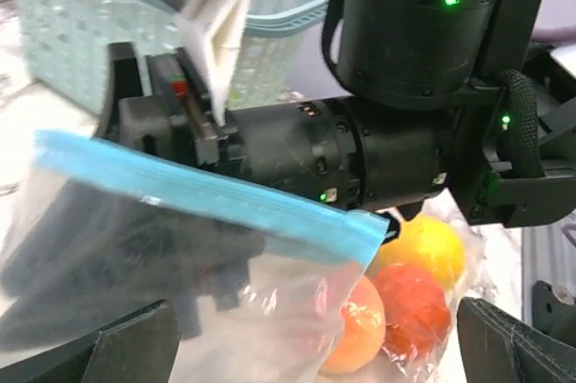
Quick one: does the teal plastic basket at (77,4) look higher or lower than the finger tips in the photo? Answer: Higher
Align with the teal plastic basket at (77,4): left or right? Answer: Left
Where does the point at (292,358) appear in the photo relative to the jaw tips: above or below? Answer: Below
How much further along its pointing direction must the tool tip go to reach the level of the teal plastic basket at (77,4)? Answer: About 13.4 inches
